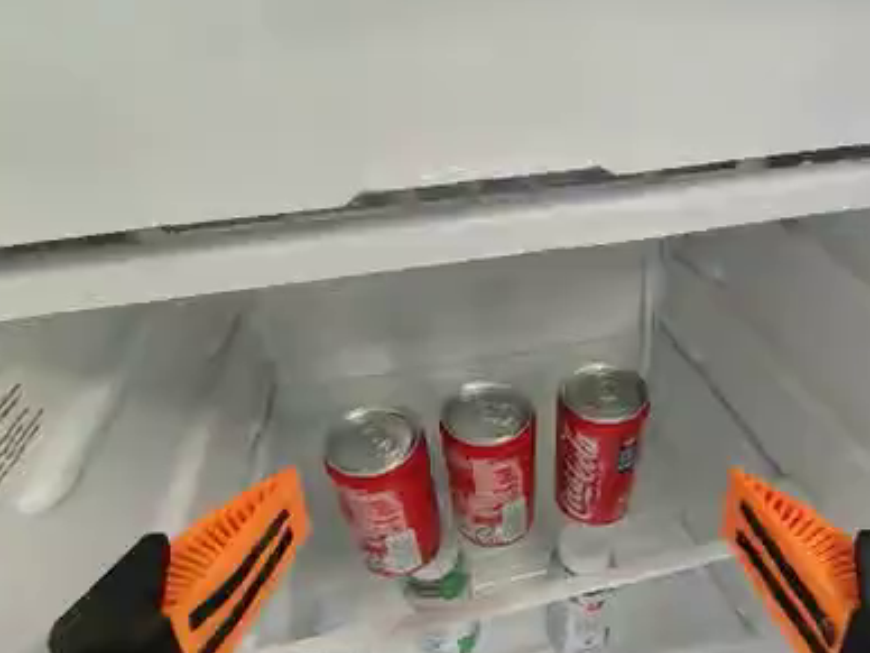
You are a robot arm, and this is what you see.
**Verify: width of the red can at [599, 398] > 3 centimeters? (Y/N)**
Y.

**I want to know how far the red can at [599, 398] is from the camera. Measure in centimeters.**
32.3 centimeters.

